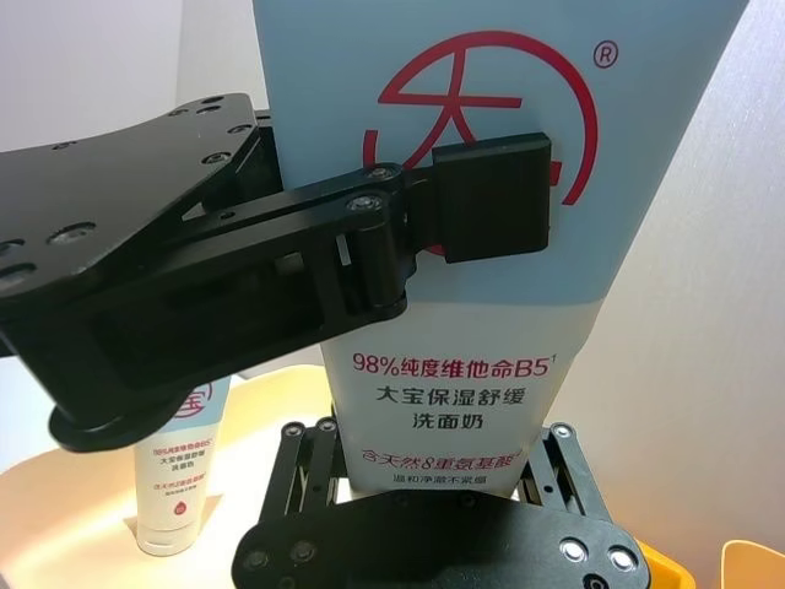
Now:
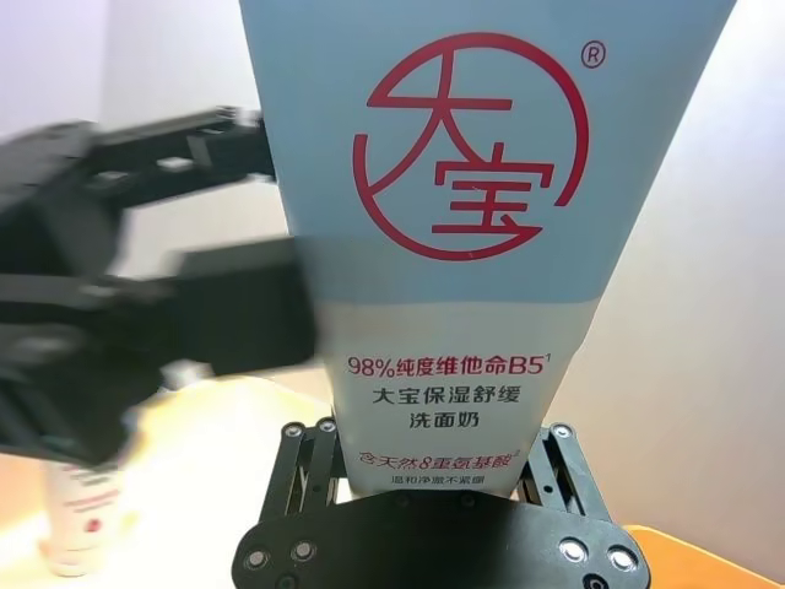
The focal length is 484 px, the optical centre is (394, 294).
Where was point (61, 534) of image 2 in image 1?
[149, 515]
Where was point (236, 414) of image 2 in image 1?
[304, 403]
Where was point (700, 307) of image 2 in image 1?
out of view
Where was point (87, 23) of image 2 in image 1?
[163, 17]
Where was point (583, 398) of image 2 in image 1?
[680, 398]
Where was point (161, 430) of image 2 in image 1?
[235, 417]
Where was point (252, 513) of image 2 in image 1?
hidden
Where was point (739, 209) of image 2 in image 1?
out of view
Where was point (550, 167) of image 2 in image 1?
moved
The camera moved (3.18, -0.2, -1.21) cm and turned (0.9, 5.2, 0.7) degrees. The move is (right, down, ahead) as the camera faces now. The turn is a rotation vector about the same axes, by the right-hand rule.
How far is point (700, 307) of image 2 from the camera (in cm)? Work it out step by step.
In image 1: out of view, so can't triangulate
Depth: about 35.7 cm
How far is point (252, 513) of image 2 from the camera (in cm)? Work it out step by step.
In image 1: hidden, so can't triangulate
Depth: about 46.6 cm
